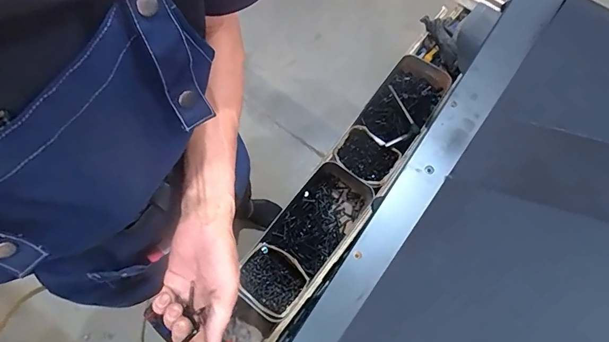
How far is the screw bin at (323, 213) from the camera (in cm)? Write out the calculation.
Edges: (350, 174), (290, 255)
True size ≈ 20.6 cm
Apparent size = √((350 − 290)² + (255 − 174)²) = 101 px
Focal length ≈ 410 px
Distance = focal length × true size / apparent size = 410 × 20.6 / 101 = 83.6 cm
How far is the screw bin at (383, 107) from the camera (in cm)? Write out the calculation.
Edges: (431, 63), (380, 139)
True size ≈ 19.8 cm
Apparent size = √((431 − 380)² + (139 − 63)²) = 92 px
Distance = focal length × true size / apparent size = 410 × 19.8 / 92 = 88.2 cm
